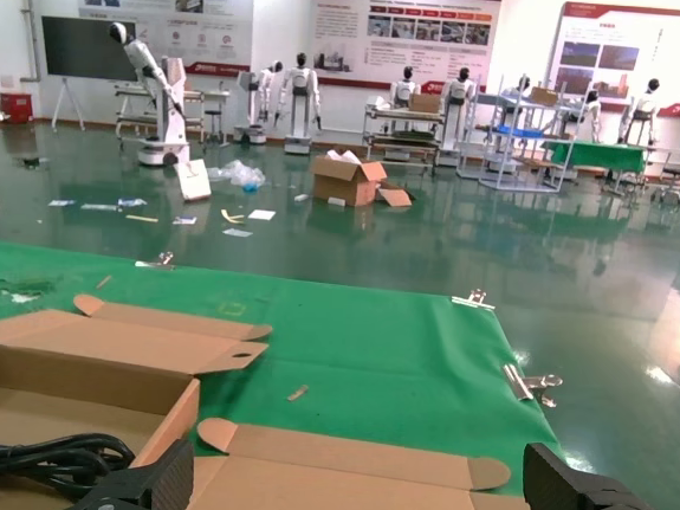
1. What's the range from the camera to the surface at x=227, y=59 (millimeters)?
6096 mm
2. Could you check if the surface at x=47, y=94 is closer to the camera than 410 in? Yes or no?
yes
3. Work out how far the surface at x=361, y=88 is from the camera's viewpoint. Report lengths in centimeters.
620.4 cm
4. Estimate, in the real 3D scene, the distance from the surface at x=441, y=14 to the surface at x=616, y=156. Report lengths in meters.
2.745 m
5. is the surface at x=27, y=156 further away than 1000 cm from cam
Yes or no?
no
